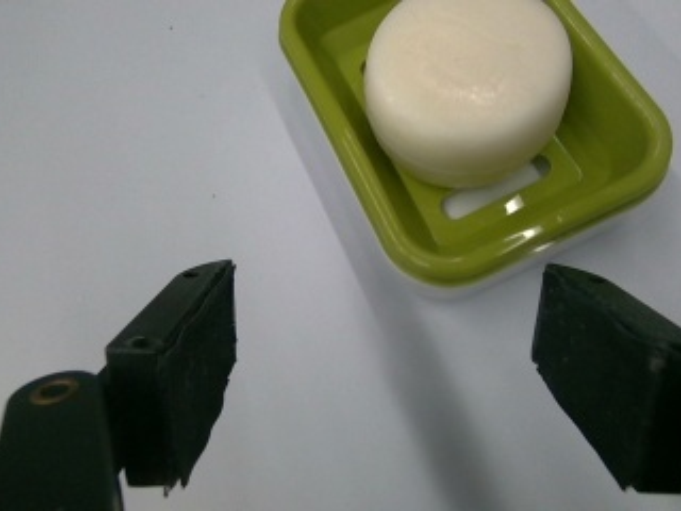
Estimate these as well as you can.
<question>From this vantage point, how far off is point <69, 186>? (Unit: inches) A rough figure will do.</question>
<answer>8 in.</answer>
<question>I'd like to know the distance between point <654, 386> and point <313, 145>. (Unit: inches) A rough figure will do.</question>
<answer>6 in.</answer>
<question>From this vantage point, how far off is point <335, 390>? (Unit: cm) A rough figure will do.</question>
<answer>16 cm.</answer>
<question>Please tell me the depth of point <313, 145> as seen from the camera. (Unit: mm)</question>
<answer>192 mm.</answer>
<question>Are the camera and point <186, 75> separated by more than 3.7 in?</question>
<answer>Yes.</answer>
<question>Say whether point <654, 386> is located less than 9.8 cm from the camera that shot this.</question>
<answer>Yes.</answer>
